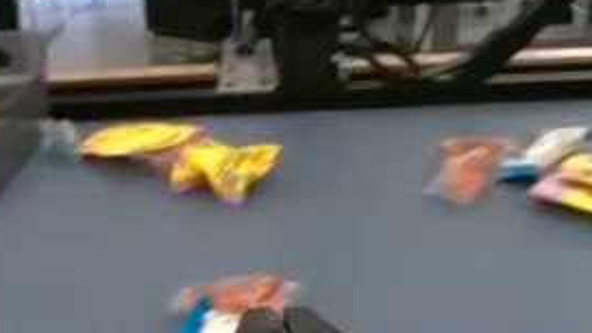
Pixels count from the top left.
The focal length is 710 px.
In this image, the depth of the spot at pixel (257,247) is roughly 40.9 centimetres.
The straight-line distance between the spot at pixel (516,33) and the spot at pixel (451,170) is 21.5 centimetres.
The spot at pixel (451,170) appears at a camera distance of 47.9 centimetres.
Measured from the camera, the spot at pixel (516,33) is 63.9 centimetres away.
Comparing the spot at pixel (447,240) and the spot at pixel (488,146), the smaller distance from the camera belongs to the spot at pixel (447,240).
